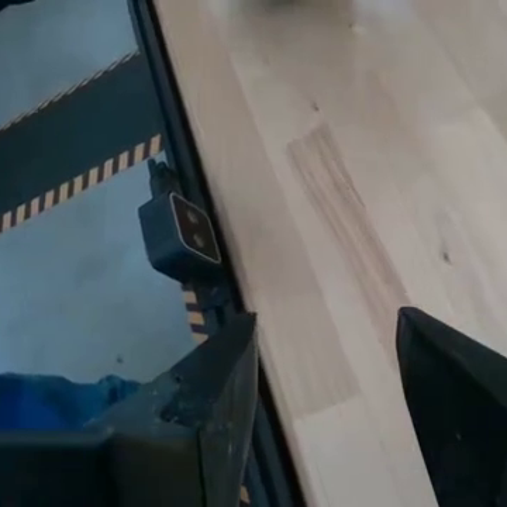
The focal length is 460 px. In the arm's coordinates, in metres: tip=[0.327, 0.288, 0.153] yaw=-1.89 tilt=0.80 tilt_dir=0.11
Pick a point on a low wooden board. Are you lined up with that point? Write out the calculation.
Low wooden board: pixel (428, 131)
Going straight down, the gripper lands at: (426, 383)
Error right in the image ≈ 0.017 m
Error up in the image ≈ 0.157 m
Image right, in the arm's axes = (cos(yaw), sin(yaw)) = (cos(-1.89), sin(-1.89)) = (-0.314, -0.949)
Image up, in the arm's axes = (-sin(yaw), cos(yaw)) = (0.949, -0.314)
Move = error right × image right + error up × image up = 0.017 × (-0.314, -0.949) + 0.157 × (0.949, -0.314) = (0.144, -0.065) m
Goal = tip + move = (0.327, 0.288) + (0.144, -0.065) = (0.471, 0.223) m
Distance to move = √(0.144² + (-0.065)²) = 0.158 m
Lined up (within 0.02 m)? 0.158 ≥ 0.02, so no
